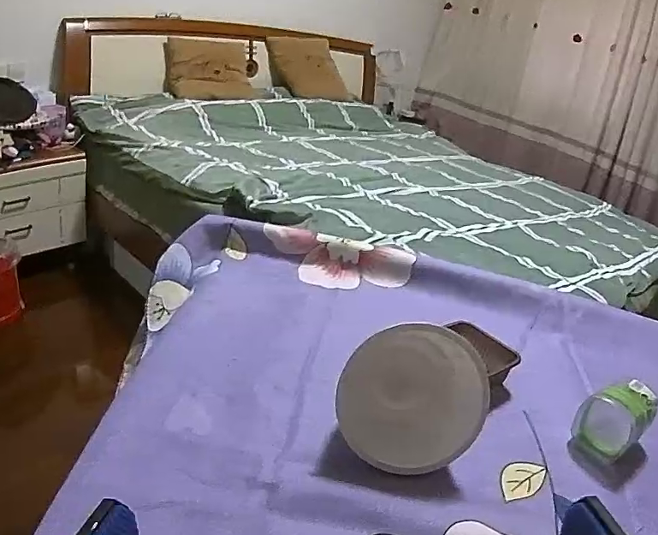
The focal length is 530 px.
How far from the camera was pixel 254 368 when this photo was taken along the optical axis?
391mm

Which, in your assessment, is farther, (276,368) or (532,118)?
(532,118)

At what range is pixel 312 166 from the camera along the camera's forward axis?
1.79 m

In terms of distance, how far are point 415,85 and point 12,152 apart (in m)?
2.80

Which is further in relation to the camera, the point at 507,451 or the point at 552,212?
the point at 552,212

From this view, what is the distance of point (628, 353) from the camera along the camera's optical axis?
0.52 m

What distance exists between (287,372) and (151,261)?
1.37m

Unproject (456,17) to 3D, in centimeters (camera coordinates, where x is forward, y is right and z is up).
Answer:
(338.4, 87.1, 181.0)

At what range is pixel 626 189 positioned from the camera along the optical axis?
2804mm

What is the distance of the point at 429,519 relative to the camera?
0.28 metres

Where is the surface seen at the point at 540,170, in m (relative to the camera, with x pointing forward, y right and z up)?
(3.181, 1.341, 0.663)

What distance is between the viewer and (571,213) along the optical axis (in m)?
1.90

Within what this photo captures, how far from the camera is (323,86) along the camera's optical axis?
9.041 ft

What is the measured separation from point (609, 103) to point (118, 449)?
130.71 inches

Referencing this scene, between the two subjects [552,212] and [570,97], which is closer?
[552,212]

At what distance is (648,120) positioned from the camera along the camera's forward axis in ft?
8.70

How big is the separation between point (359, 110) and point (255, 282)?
2.43m

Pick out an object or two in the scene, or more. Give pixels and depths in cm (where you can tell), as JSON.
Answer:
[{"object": "bed", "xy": [365, 168]}, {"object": "nightstand", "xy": [14, 206], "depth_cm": 170.1}]
